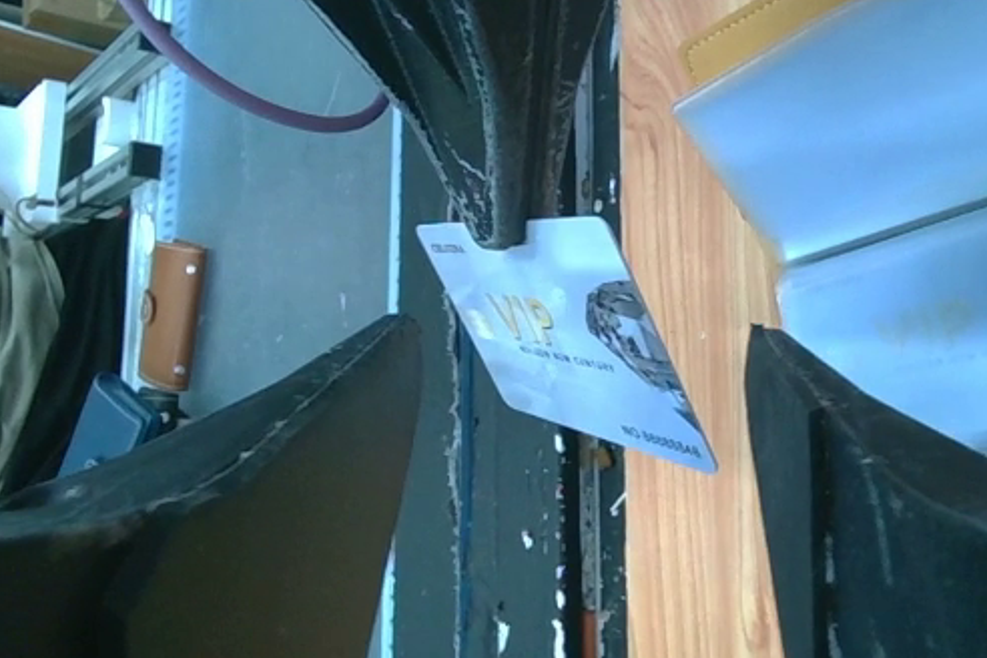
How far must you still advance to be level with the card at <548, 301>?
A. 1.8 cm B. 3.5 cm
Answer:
A
